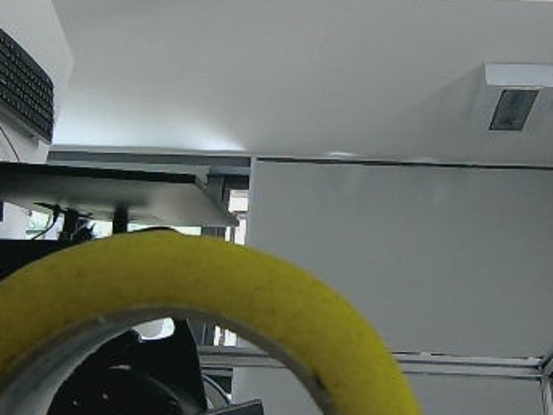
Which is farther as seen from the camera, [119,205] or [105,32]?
[105,32]

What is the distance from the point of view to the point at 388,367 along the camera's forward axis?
14.9cm

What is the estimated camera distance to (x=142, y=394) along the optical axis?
0.980 ft

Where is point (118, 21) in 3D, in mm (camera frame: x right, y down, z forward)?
(-514, -603, 2403)

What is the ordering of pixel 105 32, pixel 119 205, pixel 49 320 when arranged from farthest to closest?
pixel 105 32 > pixel 119 205 > pixel 49 320

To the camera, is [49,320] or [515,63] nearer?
[49,320]

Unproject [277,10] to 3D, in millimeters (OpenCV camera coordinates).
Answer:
(2, -619, 2316)

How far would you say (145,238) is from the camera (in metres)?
0.154

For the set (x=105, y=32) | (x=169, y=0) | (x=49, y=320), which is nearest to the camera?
(x=49, y=320)

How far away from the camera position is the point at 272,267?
5.97 inches

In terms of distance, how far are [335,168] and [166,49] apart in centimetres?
91.5

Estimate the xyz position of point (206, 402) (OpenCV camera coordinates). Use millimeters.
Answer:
(-31, 87, 338)

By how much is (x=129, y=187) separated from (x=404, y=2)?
1565 mm

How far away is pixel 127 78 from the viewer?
2.658 metres

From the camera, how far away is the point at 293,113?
9.195 feet

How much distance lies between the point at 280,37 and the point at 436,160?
97.5cm

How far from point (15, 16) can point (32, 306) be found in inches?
55.39

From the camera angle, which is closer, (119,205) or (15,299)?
(15,299)

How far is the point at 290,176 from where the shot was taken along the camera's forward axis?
120.43 inches

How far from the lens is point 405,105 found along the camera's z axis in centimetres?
272.9

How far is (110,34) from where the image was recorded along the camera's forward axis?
246.0cm

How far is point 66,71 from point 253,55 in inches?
35.40

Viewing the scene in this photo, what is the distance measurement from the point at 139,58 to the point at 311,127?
71.9 cm
